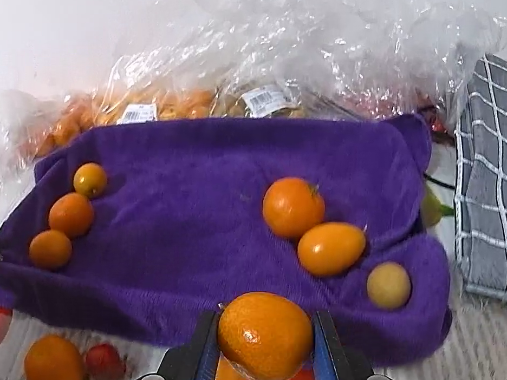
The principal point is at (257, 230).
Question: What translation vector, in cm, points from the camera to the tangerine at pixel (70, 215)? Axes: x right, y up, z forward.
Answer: -15.9, 1.7, 23.9

